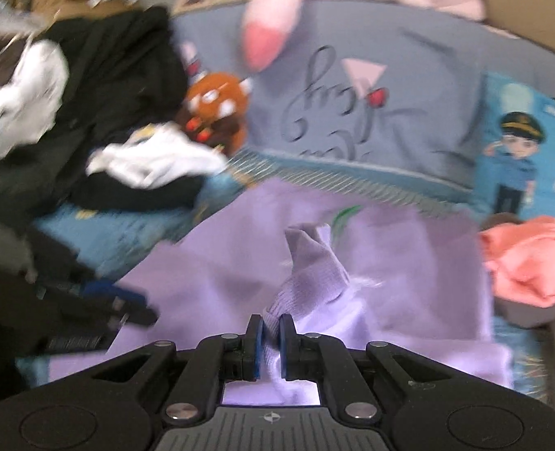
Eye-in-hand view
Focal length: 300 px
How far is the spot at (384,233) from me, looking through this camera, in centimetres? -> 39.8 centimetres
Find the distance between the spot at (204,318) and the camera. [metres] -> 0.272 metres
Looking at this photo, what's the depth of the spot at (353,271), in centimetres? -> 33.6 centimetres
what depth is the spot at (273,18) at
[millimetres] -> 598 millimetres
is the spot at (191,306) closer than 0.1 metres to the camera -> No
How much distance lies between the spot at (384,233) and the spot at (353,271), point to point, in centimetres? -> 9.6 centimetres
